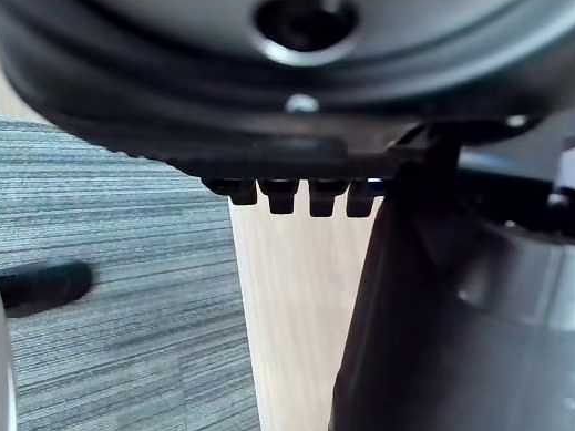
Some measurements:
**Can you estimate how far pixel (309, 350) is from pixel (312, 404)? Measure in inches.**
Straight line: 3.5 inches.

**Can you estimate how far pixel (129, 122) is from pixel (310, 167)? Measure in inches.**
Straight line: 1.5 inches.

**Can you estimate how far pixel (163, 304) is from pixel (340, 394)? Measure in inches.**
Straight line: 21.4 inches.

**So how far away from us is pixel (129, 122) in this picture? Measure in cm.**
Somewhere near 5.4 centimetres.

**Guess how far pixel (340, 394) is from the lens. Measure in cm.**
It's about 6.4 centimetres away.

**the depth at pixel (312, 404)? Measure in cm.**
Around 56.8 centimetres.

